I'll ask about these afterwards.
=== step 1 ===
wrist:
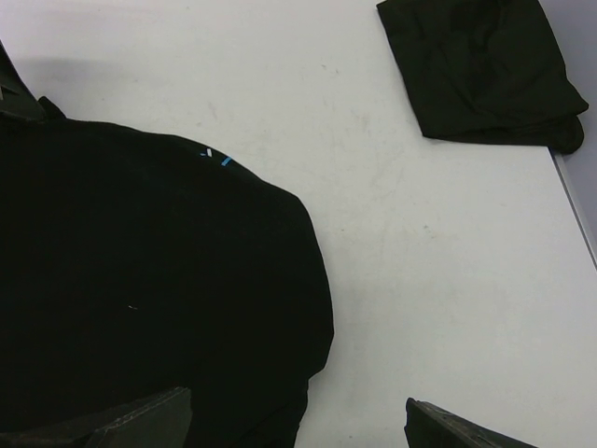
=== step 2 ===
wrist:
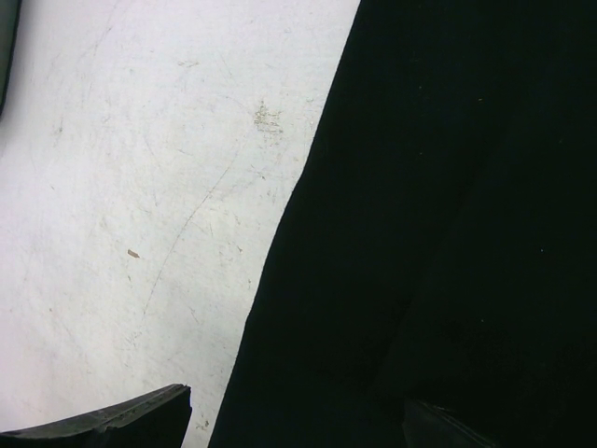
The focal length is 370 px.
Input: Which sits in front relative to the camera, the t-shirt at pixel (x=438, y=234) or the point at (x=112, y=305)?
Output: t-shirt at pixel (x=438, y=234)
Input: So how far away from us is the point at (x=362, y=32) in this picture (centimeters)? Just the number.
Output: 14.6
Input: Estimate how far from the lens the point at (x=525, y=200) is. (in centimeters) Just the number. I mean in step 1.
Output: 38.3
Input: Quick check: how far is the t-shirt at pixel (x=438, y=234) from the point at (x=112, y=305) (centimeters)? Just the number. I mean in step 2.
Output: 20.4
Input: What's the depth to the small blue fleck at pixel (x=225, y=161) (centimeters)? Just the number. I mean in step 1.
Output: 31.7
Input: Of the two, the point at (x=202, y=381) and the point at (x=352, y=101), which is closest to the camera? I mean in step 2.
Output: point at (x=352, y=101)
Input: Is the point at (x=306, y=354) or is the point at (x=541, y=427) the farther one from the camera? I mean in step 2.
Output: point at (x=306, y=354)
